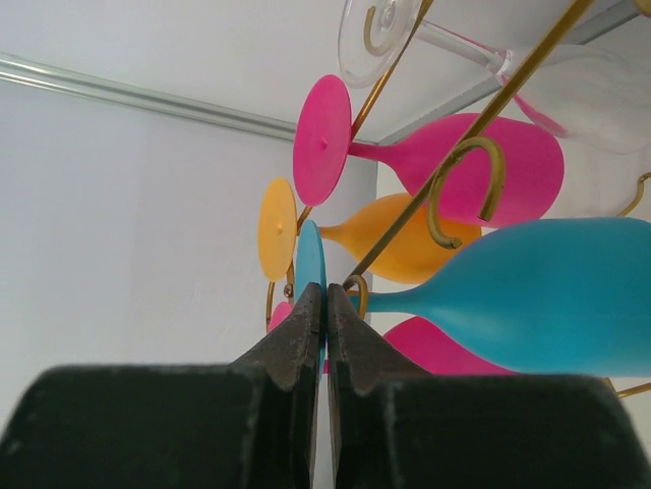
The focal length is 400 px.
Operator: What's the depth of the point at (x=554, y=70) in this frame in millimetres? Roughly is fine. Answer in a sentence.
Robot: The point at (x=554, y=70) sits about 233 millimetres away.
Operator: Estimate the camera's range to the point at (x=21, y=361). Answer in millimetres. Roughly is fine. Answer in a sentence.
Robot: The depth is 592 millimetres.
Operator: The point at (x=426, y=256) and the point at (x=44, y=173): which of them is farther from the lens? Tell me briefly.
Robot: the point at (x=44, y=173)
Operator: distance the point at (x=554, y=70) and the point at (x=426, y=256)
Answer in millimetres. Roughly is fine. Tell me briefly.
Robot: Straight line: 148 millimetres.
